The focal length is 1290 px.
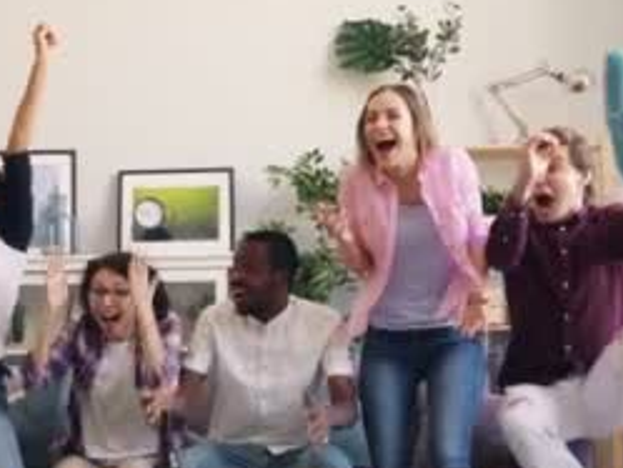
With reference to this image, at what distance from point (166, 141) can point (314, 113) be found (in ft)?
1.86

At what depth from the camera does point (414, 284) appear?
2.90 meters

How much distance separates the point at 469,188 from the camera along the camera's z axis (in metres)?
2.92

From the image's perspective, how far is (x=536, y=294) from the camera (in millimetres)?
2918

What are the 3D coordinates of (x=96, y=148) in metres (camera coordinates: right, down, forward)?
(-0.82, -0.33, 4.88)

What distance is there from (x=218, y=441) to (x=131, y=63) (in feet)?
7.43

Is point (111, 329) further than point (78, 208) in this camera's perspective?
No

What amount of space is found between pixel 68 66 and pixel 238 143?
0.72 m

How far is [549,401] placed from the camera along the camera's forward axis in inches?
111

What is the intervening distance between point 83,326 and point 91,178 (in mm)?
1831

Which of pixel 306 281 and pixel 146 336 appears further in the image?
pixel 306 281

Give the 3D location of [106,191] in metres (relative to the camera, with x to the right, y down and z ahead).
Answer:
(-0.78, -0.16, 4.86)

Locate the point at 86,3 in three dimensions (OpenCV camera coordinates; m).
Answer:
(-0.87, -0.89, 4.96)

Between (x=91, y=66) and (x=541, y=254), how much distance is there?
98.7 inches

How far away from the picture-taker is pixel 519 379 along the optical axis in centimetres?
290

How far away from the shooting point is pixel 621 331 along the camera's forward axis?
9.30ft

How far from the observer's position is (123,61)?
4923 mm

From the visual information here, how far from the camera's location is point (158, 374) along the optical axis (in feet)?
9.84

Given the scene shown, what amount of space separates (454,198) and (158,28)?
7.81 feet

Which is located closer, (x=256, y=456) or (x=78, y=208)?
(x=256, y=456)

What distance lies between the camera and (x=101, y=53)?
4.93m
